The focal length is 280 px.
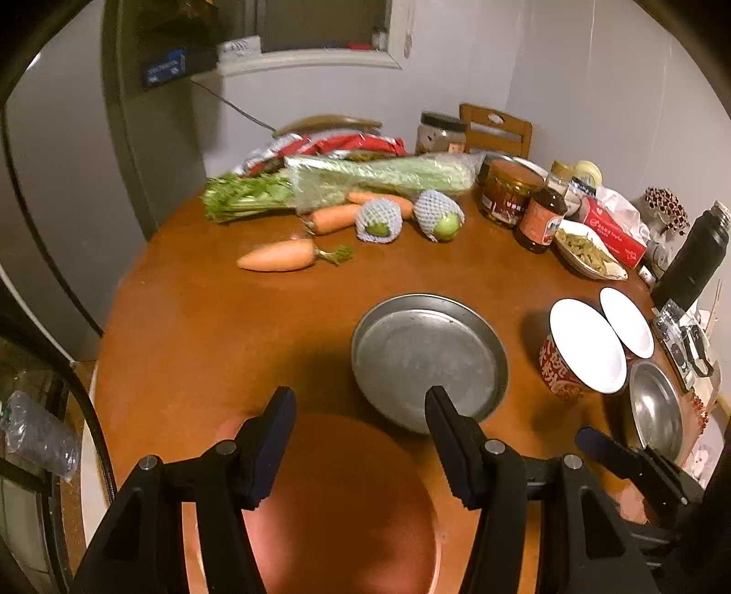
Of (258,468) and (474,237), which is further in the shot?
(474,237)

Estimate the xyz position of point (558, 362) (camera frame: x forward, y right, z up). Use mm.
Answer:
(202, 172, -38)

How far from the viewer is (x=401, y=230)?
1.198ft

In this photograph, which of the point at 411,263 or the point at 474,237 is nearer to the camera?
the point at 411,263

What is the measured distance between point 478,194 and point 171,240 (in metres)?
0.54

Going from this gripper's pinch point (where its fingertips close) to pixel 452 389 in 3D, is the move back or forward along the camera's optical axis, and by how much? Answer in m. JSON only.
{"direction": "forward", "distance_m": 0.090}

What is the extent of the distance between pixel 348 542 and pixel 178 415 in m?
0.17

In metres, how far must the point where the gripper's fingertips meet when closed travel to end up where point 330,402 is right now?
0.09

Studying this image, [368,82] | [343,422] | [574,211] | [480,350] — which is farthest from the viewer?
[368,82]

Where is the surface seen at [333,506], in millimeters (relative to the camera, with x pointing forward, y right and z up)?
(120, -15, -95)

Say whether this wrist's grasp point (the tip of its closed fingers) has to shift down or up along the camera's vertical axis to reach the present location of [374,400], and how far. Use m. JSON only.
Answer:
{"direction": "down", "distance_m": 0.027}

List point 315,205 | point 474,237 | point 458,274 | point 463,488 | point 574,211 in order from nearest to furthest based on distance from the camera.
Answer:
point 463,488
point 458,274
point 315,205
point 474,237
point 574,211

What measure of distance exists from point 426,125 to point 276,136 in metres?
0.82

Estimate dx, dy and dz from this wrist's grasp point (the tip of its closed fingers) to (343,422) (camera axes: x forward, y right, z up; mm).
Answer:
(22, -11, -24)

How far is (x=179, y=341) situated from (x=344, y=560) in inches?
9.25

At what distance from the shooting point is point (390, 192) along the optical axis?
353mm

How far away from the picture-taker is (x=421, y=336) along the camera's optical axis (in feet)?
0.83

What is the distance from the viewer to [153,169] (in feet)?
1.90

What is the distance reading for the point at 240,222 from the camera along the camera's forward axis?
357 mm

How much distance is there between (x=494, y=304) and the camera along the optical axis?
291 millimetres

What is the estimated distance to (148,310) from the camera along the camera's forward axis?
0.25 m

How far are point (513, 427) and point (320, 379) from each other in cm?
17.0

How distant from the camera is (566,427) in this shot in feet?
0.65

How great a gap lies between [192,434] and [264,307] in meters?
0.14

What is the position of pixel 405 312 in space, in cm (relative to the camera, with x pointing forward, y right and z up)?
(26.2, 4.0, 0.6)

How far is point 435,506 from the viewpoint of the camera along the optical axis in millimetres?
162

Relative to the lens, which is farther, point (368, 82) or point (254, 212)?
point (368, 82)
